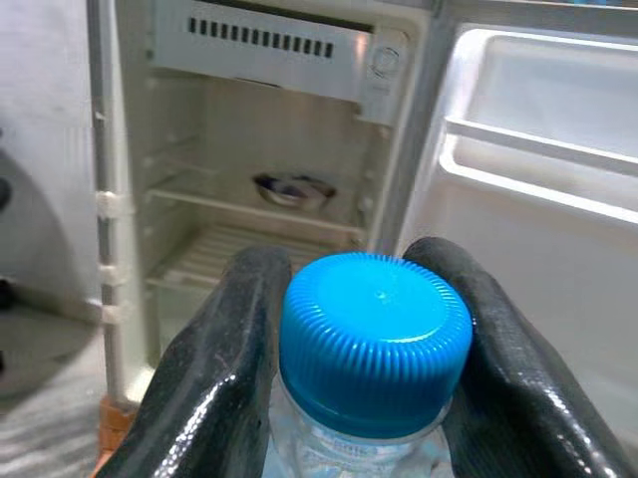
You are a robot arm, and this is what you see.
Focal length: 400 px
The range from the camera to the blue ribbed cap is 0.060 m.
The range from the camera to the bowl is 0.775 m.
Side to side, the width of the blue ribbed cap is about 0.030 m.
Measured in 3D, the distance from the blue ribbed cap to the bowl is 0.725 m.
